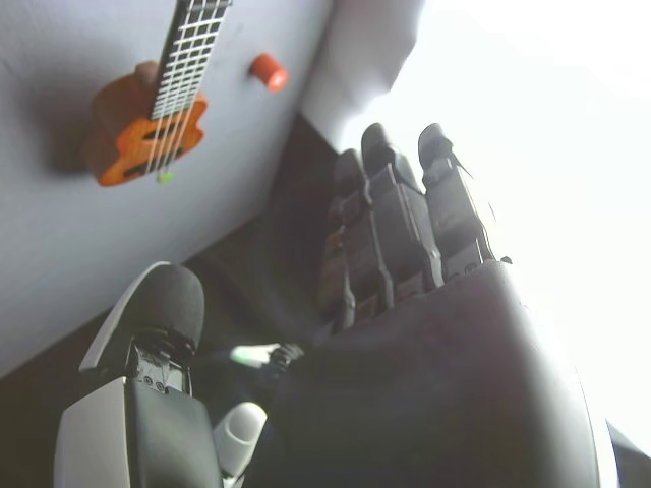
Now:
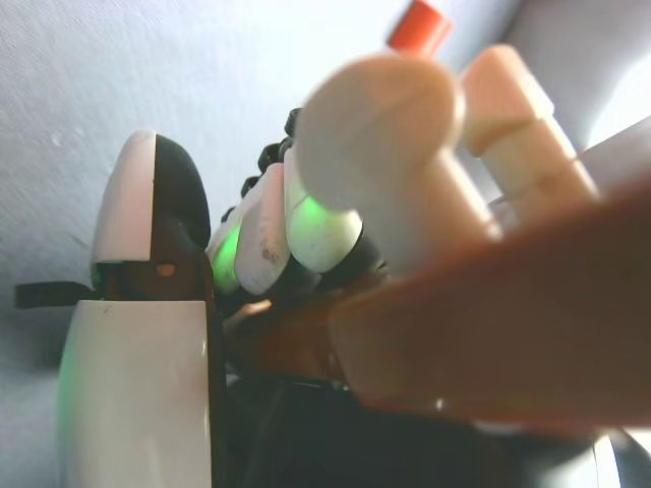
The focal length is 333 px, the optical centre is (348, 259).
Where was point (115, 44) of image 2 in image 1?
out of view
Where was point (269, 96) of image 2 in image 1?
out of view
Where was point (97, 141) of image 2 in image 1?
out of view
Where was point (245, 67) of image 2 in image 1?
out of view
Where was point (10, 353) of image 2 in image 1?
out of view
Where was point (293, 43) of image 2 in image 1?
out of view
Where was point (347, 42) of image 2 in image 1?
out of view
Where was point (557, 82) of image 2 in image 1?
out of view
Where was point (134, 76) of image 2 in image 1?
out of view
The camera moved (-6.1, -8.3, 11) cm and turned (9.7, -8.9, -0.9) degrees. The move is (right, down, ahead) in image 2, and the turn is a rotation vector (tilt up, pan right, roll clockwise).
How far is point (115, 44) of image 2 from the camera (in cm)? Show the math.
Same point in image 1: out of view, so can't triangulate
Depth ≈ 11.0 cm
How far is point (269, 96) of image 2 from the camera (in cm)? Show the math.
Same point in image 1: out of view, so can't triangulate
Depth ≈ 17.2 cm
